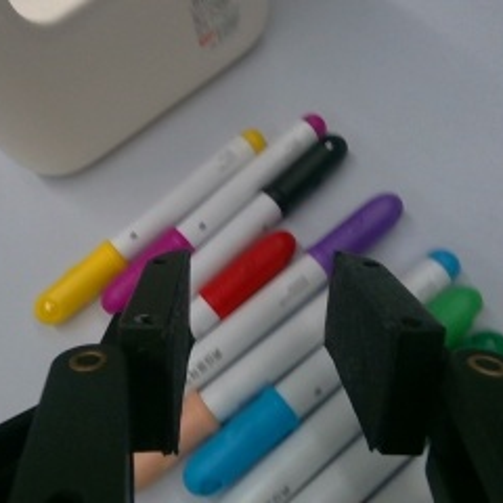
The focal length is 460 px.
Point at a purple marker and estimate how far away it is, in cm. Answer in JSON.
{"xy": [367, 225], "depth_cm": 19.2}
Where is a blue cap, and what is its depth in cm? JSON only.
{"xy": [263, 424], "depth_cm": 16.8}
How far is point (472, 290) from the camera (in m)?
0.175
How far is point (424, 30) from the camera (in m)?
0.246
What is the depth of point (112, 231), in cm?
23.0
